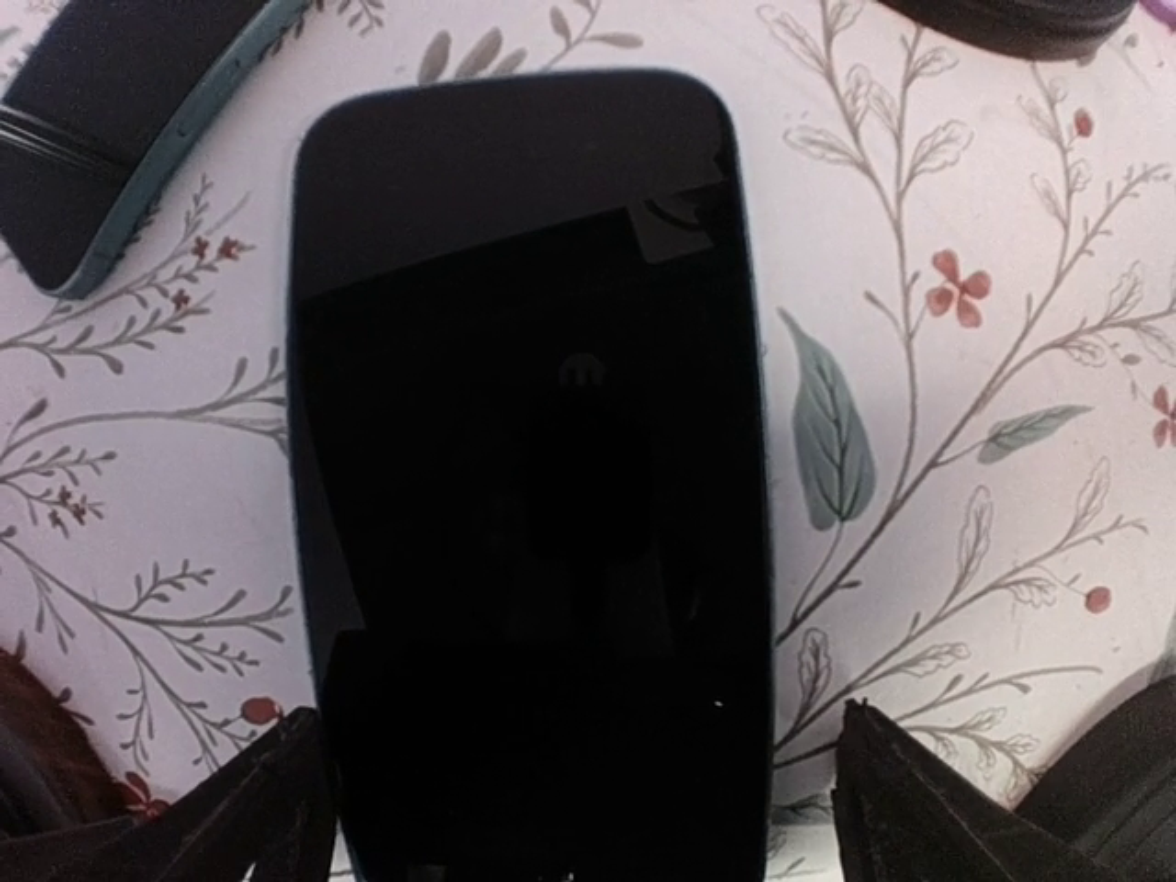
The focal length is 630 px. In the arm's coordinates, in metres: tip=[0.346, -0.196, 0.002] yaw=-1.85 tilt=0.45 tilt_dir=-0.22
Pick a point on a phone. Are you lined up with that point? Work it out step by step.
Phone: pixel (124, 81)
Spot straight below the gripper: (584, 749)
Offset right in the picture: about -0.092 m
Offset up in the picture: about 0.124 m
Picture right, in the arm's axes = (cos(yaw), sin(yaw)) = (cos(-1.85), sin(-1.85)) = (-0.276, -0.961)
Picture up, in the arm's axes = (-sin(yaw), cos(yaw)) = (0.961, -0.276)
Move = offset right * picture right + offset up * picture up = -0.092 * (-0.276, -0.961) + 0.124 * (0.961, -0.276) = (0.145, 0.054) m
New position = tip + move = (0.346, -0.196) + (0.145, 0.054) = (0.491, -0.142) m
Distance to move = sqrt(0.145^2 + 0.054^2) = 0.155 m
Lined up (within 0.02 m)? 0.155 >= 0.02, so no
